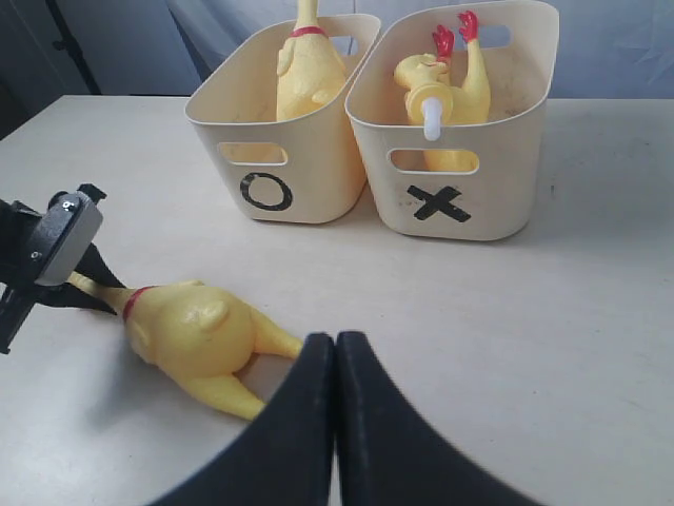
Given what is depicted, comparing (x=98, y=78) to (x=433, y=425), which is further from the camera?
(x=98, y=78)

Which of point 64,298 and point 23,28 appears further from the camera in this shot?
point 23,28

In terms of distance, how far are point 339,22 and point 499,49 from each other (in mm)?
198

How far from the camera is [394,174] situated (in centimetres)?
47.8

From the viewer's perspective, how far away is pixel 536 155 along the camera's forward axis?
46.0cm

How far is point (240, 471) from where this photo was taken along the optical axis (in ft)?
0.217

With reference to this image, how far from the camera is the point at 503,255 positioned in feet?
1.633

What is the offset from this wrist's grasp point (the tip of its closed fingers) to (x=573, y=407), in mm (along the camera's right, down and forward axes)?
(171, 95, 257)

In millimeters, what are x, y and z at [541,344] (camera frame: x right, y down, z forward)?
(165, 91, 419)

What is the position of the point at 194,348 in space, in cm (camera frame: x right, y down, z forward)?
(-11.4, 9.5, 41.9)

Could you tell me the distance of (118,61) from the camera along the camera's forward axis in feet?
4.674

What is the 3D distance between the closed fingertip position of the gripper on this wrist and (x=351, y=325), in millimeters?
361

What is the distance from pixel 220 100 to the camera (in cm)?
60.1

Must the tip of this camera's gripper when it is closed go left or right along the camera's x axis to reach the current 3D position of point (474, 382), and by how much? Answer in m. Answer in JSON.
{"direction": "right", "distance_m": 0.109}

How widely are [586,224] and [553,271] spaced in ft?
0.232

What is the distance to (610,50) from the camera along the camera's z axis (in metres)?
0.713

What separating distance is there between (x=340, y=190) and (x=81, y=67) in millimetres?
900

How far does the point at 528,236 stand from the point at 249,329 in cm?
28.1

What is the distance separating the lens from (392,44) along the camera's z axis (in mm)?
585

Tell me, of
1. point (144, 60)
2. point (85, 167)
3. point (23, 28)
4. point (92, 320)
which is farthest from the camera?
point (144, 60)

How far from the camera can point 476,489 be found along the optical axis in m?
0.061

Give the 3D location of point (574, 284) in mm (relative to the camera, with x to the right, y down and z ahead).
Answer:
(208, 46, 455)

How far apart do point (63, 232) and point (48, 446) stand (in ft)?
0.675

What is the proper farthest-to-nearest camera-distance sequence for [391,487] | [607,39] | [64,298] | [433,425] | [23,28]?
[23,28] > [607,39] > [64,298] > [433,425] > [391,487]

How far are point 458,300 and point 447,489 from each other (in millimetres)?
422

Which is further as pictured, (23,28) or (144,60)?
(144,60)

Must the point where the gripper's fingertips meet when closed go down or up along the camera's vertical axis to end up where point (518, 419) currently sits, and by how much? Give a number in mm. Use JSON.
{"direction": "down", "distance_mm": 105}
